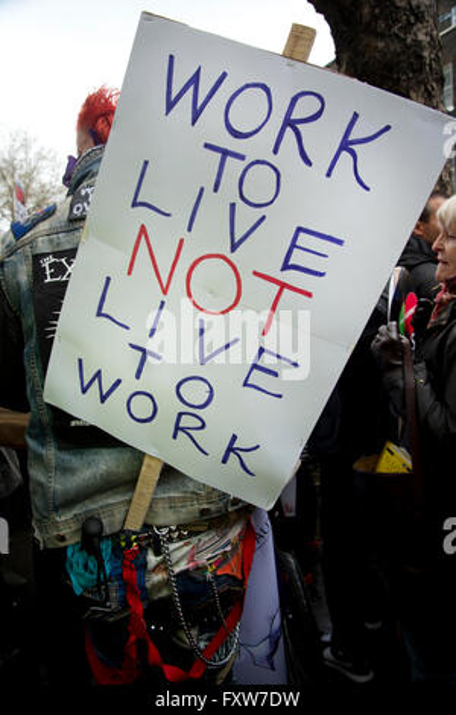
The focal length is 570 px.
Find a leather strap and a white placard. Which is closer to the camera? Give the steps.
Leather strap: at (414, 431), depth ≈ 114.2 cm
White placard: at (233, 251), depth ≈ 83.0 cm
Comparison: 83.0 < 114.2
Closer: white placard
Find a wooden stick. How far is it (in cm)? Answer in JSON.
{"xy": [143, 493], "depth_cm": 87.4}
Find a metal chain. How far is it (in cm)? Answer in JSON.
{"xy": [181, 612], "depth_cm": 89.7}
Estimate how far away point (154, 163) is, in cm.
81.6
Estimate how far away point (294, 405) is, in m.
0.860
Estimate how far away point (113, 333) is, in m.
0.852
